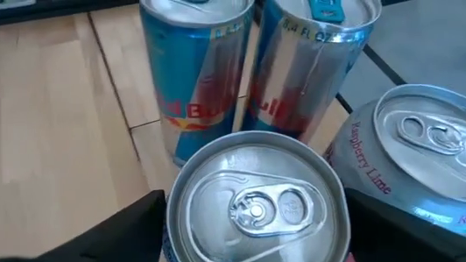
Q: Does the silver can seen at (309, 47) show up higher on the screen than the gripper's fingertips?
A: yes
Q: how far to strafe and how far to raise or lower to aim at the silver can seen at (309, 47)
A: 2.9 centimeters to the right, then 5.7 centimeters up
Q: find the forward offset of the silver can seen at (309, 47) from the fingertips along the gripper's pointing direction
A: 4.4 centimeters
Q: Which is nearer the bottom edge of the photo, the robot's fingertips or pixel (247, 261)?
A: pixel (247, 261)
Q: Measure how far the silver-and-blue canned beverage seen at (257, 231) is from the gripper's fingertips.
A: 3.1 centimeters
